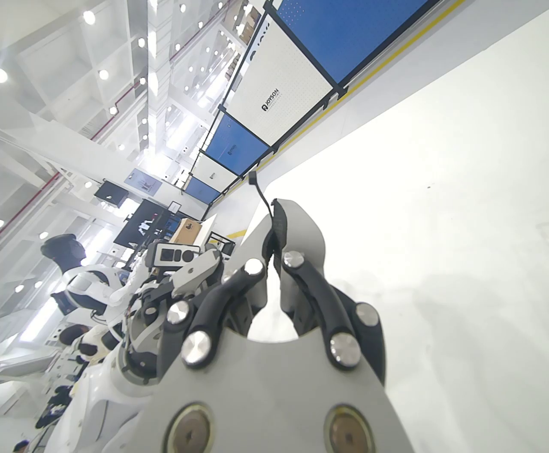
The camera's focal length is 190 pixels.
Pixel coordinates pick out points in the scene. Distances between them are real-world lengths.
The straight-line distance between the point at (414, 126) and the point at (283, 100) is 7.2 feet.
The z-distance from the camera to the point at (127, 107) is 14.1 feet.
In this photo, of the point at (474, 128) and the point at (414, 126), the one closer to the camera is the point at (474, 128).
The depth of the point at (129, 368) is 0.7 feet.
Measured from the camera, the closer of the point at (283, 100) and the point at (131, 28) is the point at (283, 100).
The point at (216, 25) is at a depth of 15.4 feet.
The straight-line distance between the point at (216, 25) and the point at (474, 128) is 21.8 feet.
